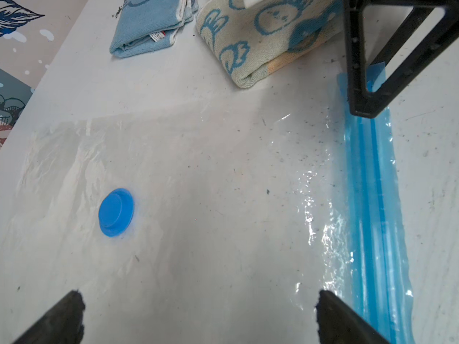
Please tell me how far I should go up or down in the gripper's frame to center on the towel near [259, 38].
Up: 3.2 inches
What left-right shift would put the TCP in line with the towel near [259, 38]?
Right: 2.6 inches
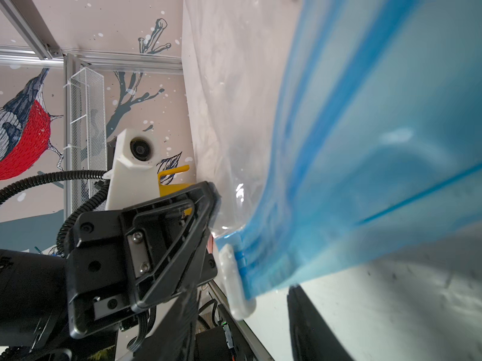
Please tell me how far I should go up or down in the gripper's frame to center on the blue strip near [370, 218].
Up: 1.2 inches
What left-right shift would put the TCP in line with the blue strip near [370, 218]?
Right: 2.3 inches
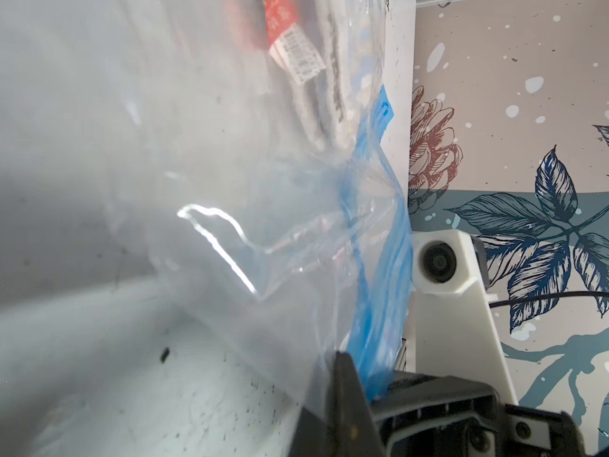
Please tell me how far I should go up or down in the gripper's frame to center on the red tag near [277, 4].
Up: 3.6 inches
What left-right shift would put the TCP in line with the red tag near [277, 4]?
Left: 0.8 inches
